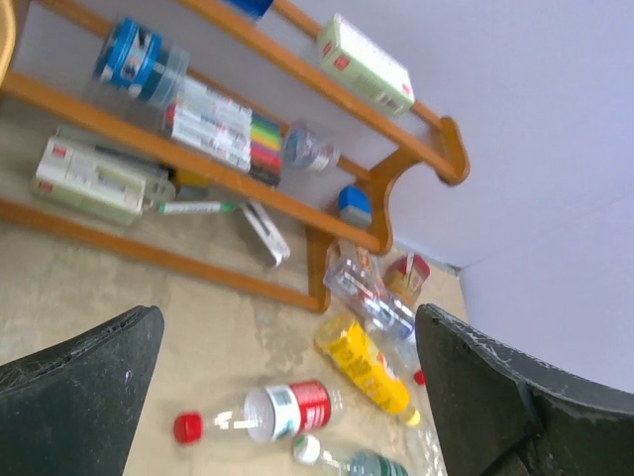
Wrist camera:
| the surface at x=354, y=402 camera distance (centimeters) | 65 |
| the surface at x=540, y=449 camera distance (centimeters) | 7 |
| the surface at x=465, y=154 camera distance (centimeters) | 54 |
| the surface at x=68, y=355 camera distance (centimeters) | 9 |
